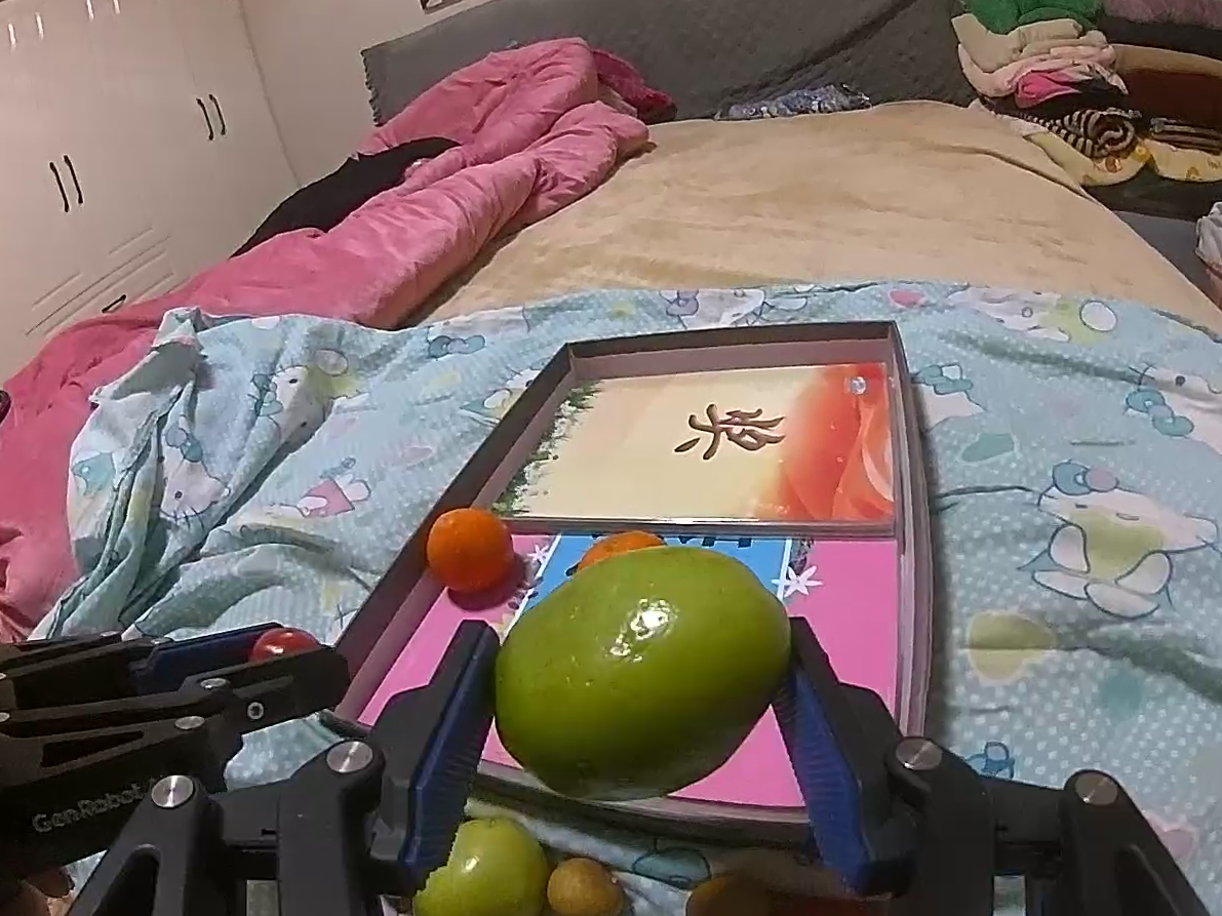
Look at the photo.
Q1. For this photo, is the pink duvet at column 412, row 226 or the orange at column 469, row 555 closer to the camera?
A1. orange

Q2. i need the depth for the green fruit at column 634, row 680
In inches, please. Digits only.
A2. 3.6

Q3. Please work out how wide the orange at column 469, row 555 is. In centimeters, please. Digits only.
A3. 4.0

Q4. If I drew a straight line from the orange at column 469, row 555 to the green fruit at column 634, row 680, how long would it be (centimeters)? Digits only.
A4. 20.0

